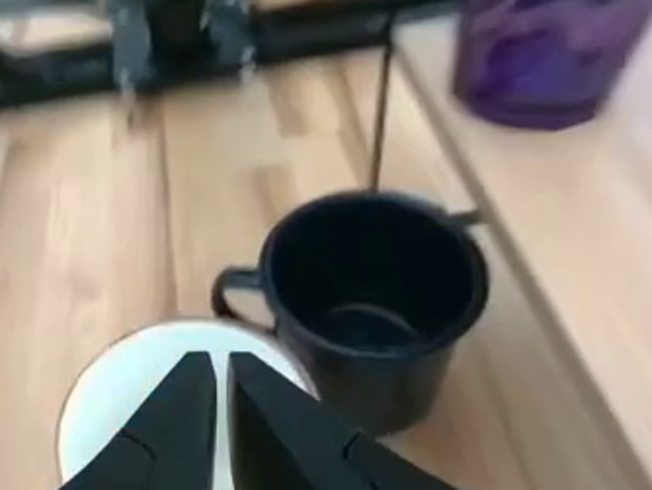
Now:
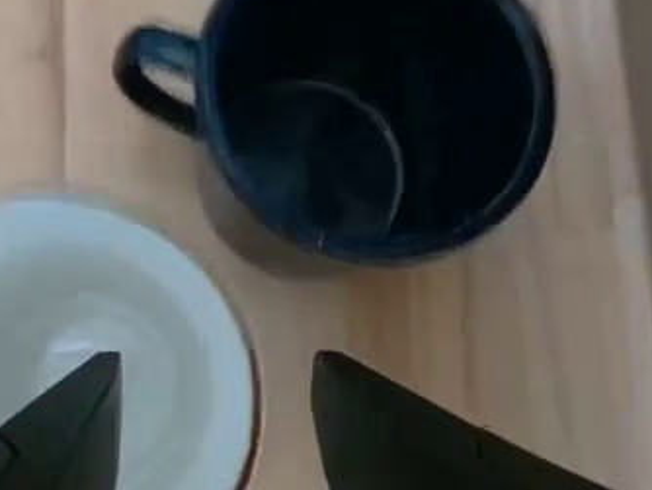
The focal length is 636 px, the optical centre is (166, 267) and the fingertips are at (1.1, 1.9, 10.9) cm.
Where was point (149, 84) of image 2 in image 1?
[234, 308]
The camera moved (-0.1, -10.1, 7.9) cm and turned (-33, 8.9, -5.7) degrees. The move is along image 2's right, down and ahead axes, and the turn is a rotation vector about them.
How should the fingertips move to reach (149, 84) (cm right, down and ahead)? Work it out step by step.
Same point in image 1: (234, 308)
Lens distortion: small
With the camera's turn undone = (234, 308) rotated by (33, -8.9, 5.7) degrees = (150, -87)
Shift in y = -87 - 84 = -171 px
Pixels from centre = -87 - 267 = -354 px
Depth = (focal length · move down - pixels from centre · move ahead) / shift = (636 · (-10.1) - (-354) · 7.9) / (-171) = (-6423.6 - (-2796.6)) / (-171) = -3627 / (-171) = 21.2 cm
Right of the camera = (x - centre x) · depth / focal length = (149 - 166) · 21.2 / 636 = -0.6 cm
Down from the camera = (y - centre y) · depth / focal length = (84 - 267) · 21.2 / 636 = -6.1 cm
From the fingertips = (right, down, depth) - fingertips = (-0.6, -6.1, 21.2) - (1.1, 1.9, 10.9) = (-1.7, -8.0, 10.3) cm
Between the fingers? no
